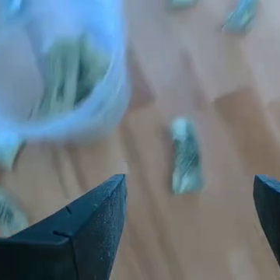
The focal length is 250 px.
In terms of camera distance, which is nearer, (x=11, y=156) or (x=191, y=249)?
(x=191, y=249)

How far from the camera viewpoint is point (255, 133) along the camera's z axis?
0.662 feet

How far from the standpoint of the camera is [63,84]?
0.23 m

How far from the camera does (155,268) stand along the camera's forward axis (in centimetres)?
19.2

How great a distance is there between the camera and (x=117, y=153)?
21.7cm

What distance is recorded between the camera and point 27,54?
0.826ft

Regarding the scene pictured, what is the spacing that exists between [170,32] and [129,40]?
0.04 metres

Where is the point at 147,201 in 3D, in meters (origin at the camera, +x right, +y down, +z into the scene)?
(0.007, 0.049, 0.204)

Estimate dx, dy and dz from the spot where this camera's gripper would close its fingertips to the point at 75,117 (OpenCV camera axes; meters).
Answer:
(-0.064, -0.033, 0.060)

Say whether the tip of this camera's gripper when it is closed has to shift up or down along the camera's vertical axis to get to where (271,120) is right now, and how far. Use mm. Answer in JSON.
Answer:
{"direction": "up", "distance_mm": 36}

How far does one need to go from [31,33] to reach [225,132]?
207 millimetres

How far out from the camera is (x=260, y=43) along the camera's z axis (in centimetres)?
21.8

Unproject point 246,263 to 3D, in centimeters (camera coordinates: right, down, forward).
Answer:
(8.1, 9.4, 18.2)

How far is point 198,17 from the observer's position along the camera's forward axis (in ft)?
0.77

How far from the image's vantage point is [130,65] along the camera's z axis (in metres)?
0.23

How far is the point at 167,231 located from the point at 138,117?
0.320 ft

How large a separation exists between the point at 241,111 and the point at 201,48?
0.227ft

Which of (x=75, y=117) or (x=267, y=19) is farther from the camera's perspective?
(x=267, y=19)

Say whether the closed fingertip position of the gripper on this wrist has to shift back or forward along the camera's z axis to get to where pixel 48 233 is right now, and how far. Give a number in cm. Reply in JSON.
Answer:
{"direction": "back", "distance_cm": 4.5}

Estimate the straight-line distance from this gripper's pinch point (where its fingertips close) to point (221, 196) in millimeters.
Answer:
101

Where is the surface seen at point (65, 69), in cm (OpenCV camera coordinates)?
(-6.4, -6.2, 23.0)

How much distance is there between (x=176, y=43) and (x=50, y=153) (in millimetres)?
150

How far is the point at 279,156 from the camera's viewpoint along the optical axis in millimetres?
194

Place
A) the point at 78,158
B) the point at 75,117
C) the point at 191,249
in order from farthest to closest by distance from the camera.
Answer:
the point at 78,158 > the point at 191,249 > the point at 75,117

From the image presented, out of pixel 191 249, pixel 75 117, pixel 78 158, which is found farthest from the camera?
pixel 78 158

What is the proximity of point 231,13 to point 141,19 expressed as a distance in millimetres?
85
